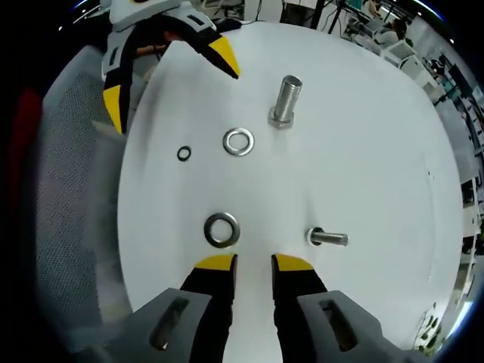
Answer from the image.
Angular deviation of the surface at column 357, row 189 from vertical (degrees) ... 90
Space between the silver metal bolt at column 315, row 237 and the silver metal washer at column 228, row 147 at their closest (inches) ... 4.1
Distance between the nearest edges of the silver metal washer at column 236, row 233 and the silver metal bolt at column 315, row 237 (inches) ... 2.7
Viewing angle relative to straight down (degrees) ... 14
